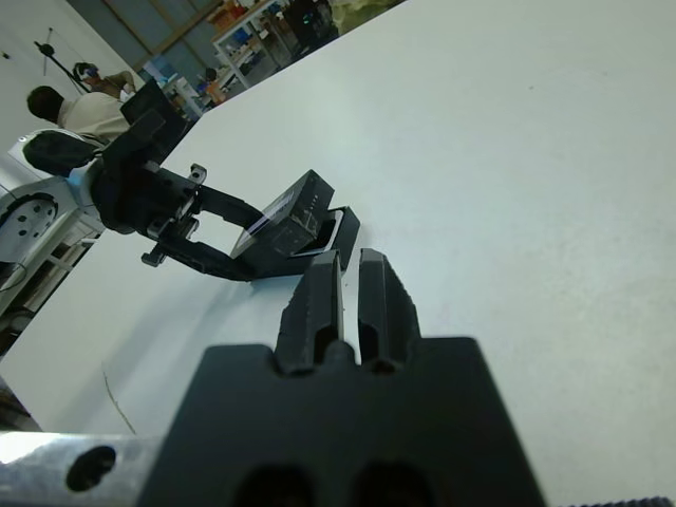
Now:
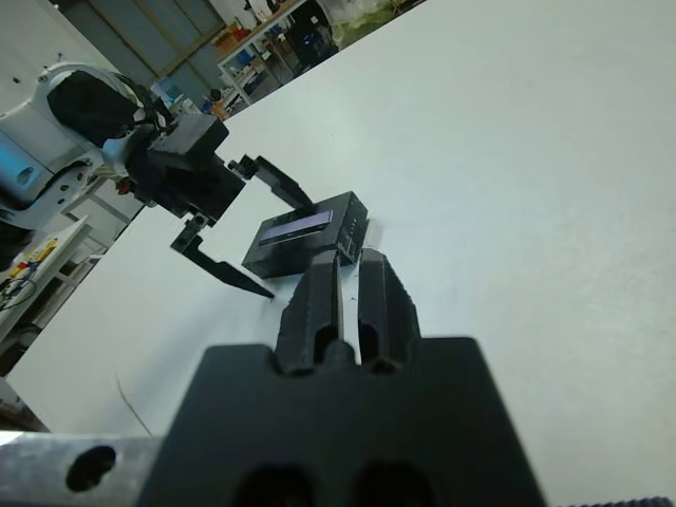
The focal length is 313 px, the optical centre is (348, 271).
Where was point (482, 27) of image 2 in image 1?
[484, 20]
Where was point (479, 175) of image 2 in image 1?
[473, 183]
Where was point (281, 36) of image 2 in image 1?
[279, 14]
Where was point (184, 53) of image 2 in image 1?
[179, 30]
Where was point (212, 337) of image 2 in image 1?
[199, 338]
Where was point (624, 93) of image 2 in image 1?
[627, 103]
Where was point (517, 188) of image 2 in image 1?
[511, 200]
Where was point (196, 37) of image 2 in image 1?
[192, 14]
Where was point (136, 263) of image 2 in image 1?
[126, 253]
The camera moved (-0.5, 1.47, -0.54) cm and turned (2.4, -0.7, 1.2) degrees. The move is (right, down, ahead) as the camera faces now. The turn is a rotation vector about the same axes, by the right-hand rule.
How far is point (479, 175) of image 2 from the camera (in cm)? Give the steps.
Match in image 1: (473, 183)
Lens distortion: small
With the camera's turn undone = (473, 183) rotated by (-2.4, 0.7, -1.2) degrees = (474, 194)
Disparity in y = 194 − 175 = 19 px
Pixels from centre = 194 − 271 = -77 px
Depth = (focal length × move down − pixels from centre × move ahead) / disparity = (313 × 1.47 − (-77) × (-0.54)) / 19 = (460.11 − 41.58) / 19 = 418.53 / 19 = 22.0 cm
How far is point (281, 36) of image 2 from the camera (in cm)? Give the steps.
Match in image 1: (279, 14)
Lens distortion: small
With the camera's turn undone = (279, 14) rotated by (-2.4, 0.7, -1.2) degrees = (280, 37)
Disparity in x = 280 − 281 = -1 px, too small to triangulate
Depth by eye ≈ 336.4 cm
